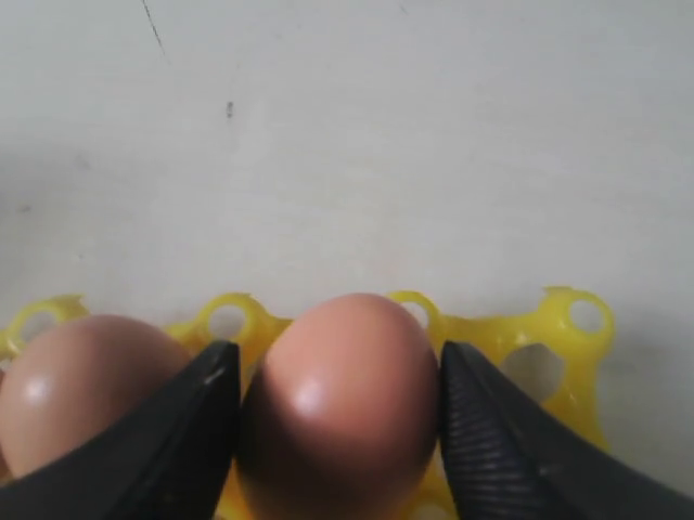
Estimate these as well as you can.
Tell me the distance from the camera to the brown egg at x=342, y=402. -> 9.7 cm
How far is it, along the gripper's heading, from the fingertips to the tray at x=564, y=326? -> 4.5 cm
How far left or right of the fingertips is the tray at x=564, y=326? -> 6.9 cm right
